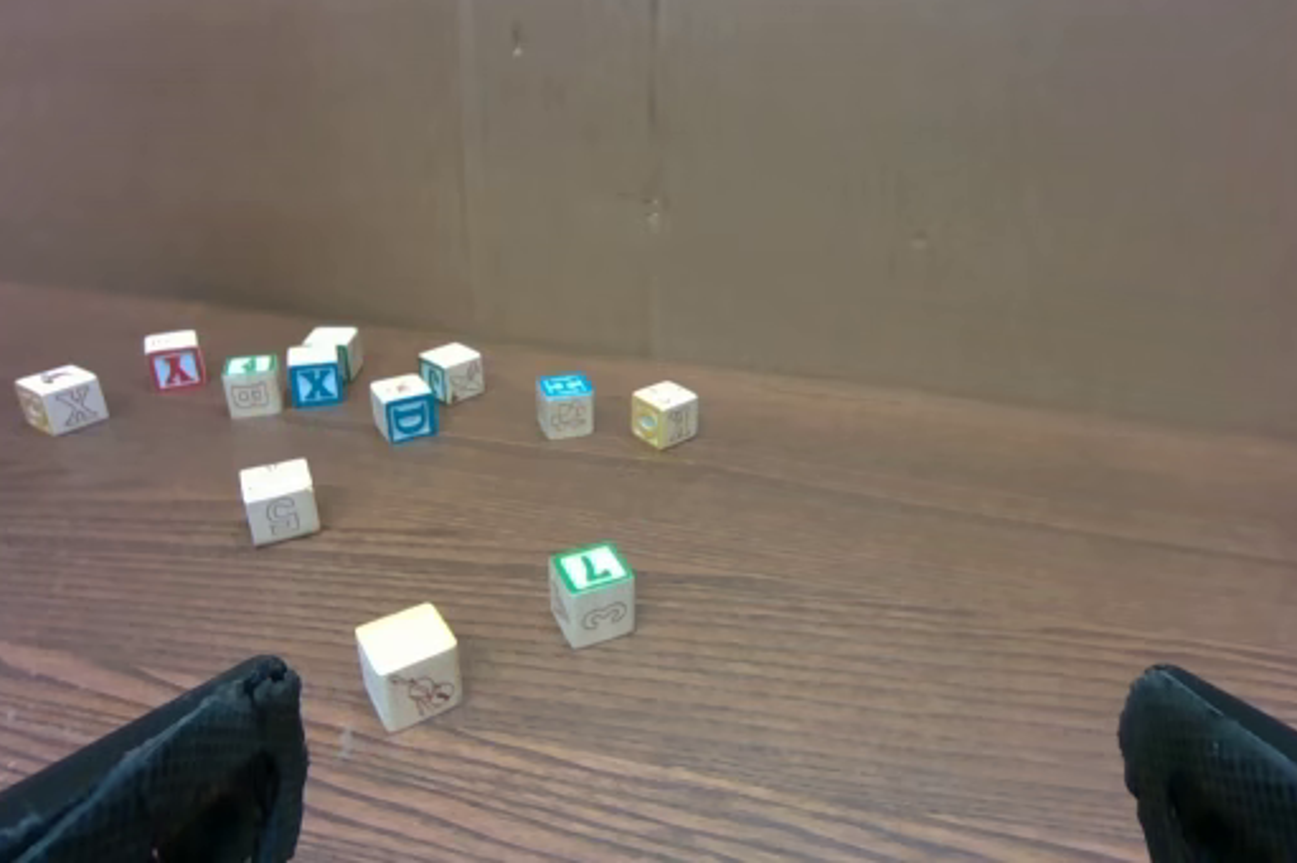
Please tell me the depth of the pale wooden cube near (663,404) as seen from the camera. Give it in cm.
The camera is 50.8cm from the pale wooden cube near (663,404).
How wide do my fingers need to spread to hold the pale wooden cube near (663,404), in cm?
Approximately 4.0cm.
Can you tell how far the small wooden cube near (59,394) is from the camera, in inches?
The depth is 18.9in.
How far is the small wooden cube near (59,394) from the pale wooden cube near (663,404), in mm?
Approximately 355mm.
